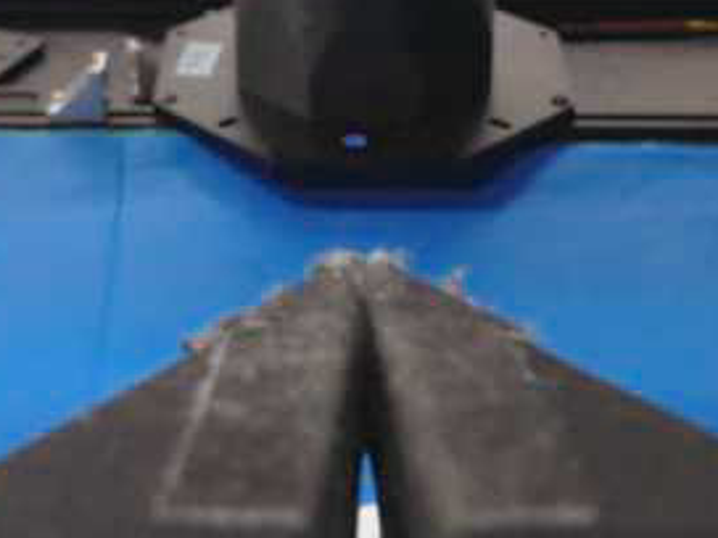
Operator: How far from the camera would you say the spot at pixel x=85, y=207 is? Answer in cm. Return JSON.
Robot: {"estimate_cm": 59.7}
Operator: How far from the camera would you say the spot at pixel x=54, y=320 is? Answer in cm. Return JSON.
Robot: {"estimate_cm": 53.7}
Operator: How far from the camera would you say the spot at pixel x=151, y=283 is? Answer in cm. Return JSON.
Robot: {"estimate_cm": 55.6}
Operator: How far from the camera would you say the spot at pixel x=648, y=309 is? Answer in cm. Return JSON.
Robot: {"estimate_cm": 54.5}
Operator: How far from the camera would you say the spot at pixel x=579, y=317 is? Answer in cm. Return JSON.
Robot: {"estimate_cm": 53.9}
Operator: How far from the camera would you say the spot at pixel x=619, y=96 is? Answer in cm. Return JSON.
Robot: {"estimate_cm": 67.4}
